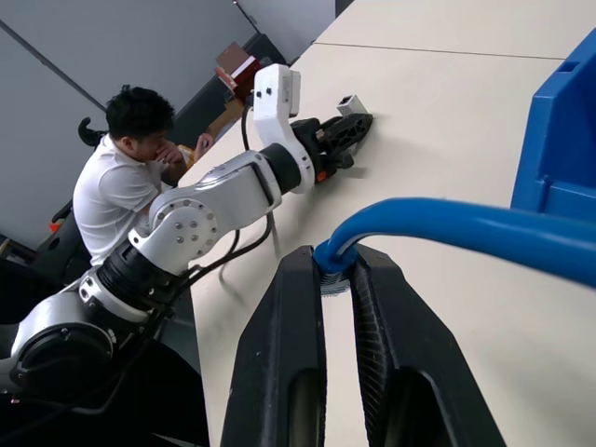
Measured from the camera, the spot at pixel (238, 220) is 0.312 m away.
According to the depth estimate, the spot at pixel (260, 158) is 0.317 m from the camera.
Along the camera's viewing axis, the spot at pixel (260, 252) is 0.389 m out.
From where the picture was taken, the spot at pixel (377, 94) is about 0.423 m away.
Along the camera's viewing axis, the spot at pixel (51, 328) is 0.265 m out.
